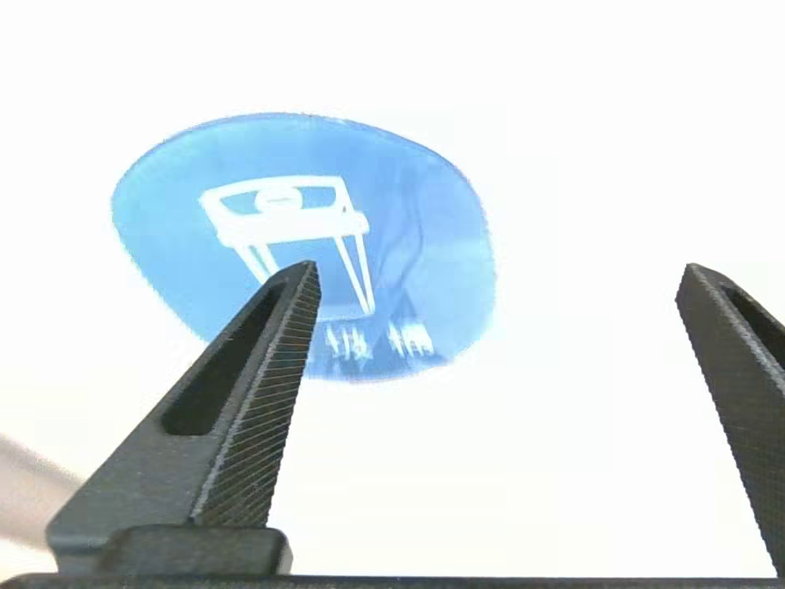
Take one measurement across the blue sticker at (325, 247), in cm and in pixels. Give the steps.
Actual span ≈ 10.6 cm
Opposite edges: (115, 224), (493, 266)
Span in pixels = √((493 - 115)² + (266 - 224)²) = 380 px
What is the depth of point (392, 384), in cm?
21.8
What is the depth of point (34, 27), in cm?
10.1
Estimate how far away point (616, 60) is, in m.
0.111
